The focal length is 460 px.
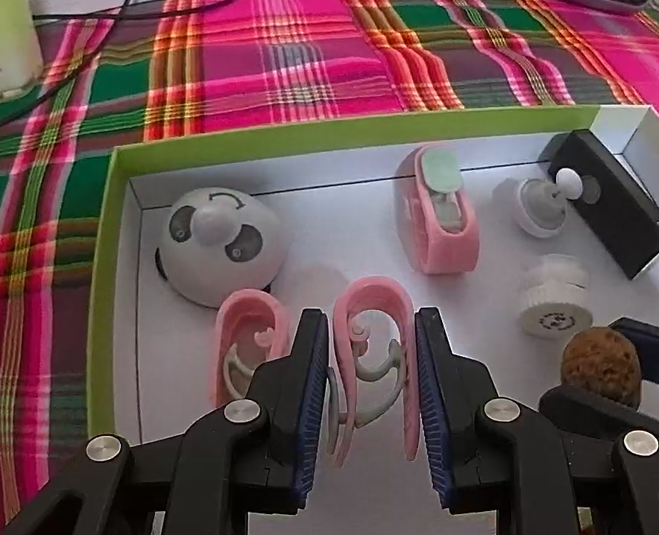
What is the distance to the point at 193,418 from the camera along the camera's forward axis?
13.4 cm

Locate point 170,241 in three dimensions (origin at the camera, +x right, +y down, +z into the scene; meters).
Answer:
(-0.053, -0.008, 0.148)

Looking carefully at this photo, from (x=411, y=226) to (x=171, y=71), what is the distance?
0.502 ft

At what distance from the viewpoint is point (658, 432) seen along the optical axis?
0.08 meters

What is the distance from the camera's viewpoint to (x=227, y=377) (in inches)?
5.02

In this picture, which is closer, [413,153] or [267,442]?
[267,442]

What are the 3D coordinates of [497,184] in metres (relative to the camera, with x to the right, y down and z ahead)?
(0.072, -0.035, 0.185)

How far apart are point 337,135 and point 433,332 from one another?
85mm

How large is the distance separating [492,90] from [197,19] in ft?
0.61

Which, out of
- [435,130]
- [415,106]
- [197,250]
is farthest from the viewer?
[415,106]

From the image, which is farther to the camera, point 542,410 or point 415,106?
point 415,106

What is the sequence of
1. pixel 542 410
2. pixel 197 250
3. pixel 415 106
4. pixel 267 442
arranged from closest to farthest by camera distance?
pixel 267 442 → pixel 542 410 → pixel 197 250 → pixel 415 106

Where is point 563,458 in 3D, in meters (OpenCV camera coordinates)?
(0.037, 0.033, 0.065)

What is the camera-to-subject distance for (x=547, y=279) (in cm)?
13.6

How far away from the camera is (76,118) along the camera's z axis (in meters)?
0.20

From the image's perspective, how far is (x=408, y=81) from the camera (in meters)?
0.22

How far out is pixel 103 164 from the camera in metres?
0.19

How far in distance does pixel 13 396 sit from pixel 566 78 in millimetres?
316

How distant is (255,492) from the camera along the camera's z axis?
7.1cm

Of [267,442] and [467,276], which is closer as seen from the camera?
[267,442]

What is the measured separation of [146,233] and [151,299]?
2.9cm

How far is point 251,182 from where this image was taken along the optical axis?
0.17 metres

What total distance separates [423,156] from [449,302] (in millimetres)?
55
